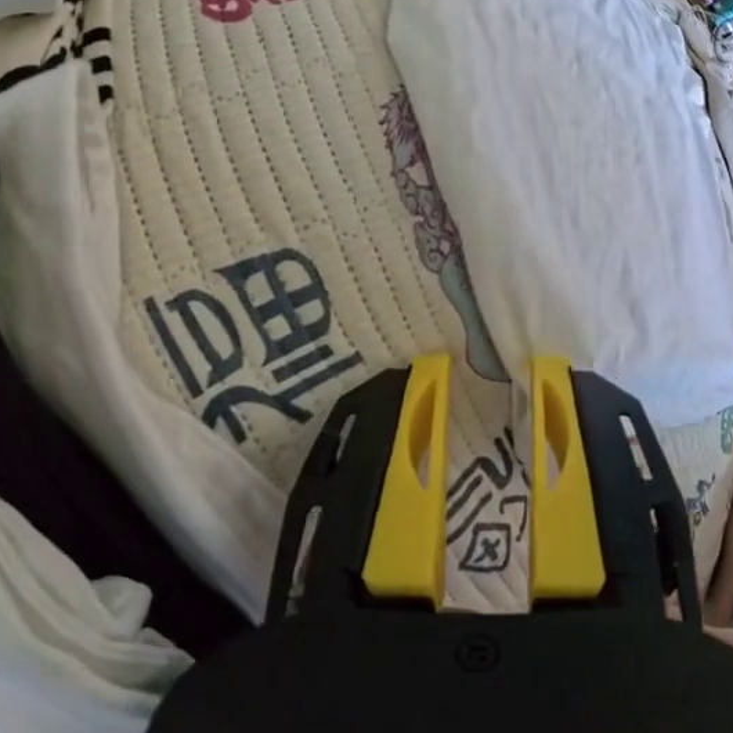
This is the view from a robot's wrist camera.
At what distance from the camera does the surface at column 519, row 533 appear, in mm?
202 millimetres

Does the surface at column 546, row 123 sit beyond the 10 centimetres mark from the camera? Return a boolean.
true

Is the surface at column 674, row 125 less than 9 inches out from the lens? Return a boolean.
false

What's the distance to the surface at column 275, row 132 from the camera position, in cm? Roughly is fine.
16 centimetres

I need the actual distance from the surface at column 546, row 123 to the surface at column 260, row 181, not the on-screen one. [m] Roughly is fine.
0.21 metres

